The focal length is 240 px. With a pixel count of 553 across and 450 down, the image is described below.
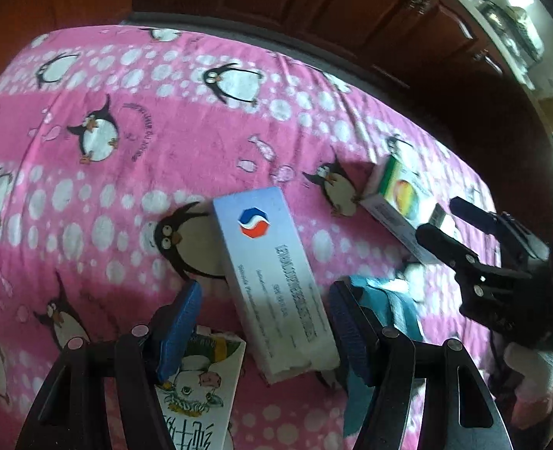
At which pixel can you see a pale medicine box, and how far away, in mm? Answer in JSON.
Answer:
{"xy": [272, 273], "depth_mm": 129}

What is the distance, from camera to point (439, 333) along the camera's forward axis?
20.0 centimetres

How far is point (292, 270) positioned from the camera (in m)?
0.133

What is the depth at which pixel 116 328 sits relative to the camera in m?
0.112

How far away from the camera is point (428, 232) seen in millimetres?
149

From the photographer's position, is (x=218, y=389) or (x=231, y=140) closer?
(x=218, y=389)

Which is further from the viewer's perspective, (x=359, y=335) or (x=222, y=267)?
(x=222, y=267)

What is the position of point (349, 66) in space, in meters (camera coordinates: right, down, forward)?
(0.388, -0.819, 0.998)

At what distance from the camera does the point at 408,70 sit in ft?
2.979

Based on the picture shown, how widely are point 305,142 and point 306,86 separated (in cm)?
6.9

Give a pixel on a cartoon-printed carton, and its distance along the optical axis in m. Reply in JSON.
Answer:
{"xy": [198, 396], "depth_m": 0.090}

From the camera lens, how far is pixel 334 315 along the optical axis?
0.108 m

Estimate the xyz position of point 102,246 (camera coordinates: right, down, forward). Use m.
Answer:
(-0.108, 0.013, 0.120)

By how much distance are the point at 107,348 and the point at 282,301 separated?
0.091m

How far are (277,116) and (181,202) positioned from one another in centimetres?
10.3

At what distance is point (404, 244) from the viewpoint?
199mm

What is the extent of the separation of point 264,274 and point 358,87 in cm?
125.1

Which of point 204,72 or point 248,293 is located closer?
point 248,293

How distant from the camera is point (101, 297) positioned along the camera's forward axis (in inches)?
4.45
